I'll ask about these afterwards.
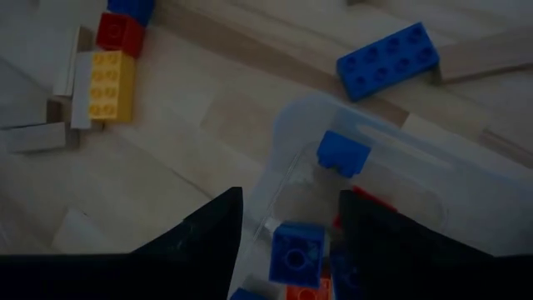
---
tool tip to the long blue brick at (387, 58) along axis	4.3 in
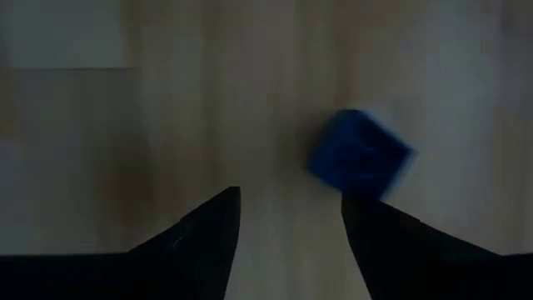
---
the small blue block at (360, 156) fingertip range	1.2 in
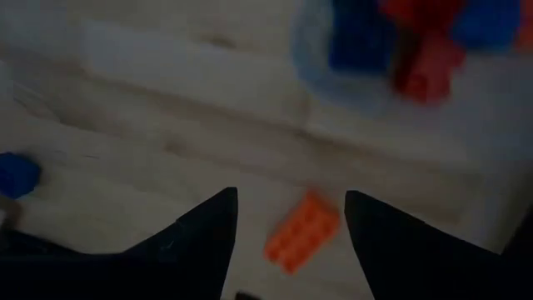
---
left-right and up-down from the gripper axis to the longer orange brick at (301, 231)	Right: 0.6 in, then down: 2.9 in
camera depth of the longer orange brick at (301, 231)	8.1 in
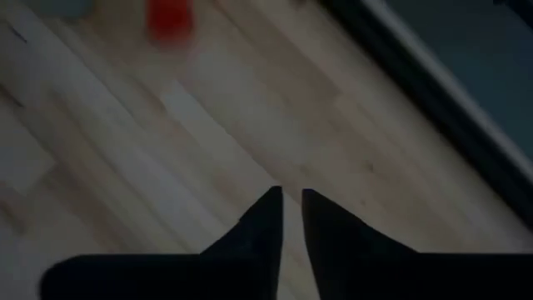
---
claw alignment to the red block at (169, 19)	Left: 3.7 in, then up: 3.1 in
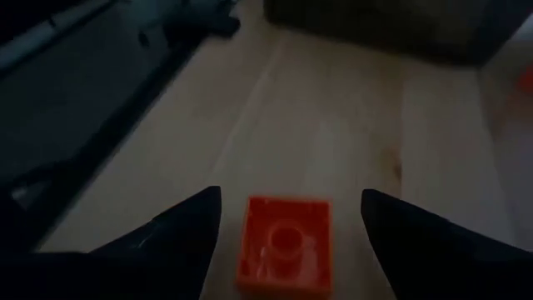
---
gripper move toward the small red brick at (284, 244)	Left: 0.2 in, then down: 0.3 in, then back: 0.7 in
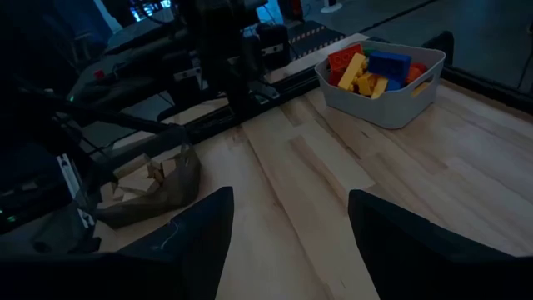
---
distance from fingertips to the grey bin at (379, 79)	16.8 in
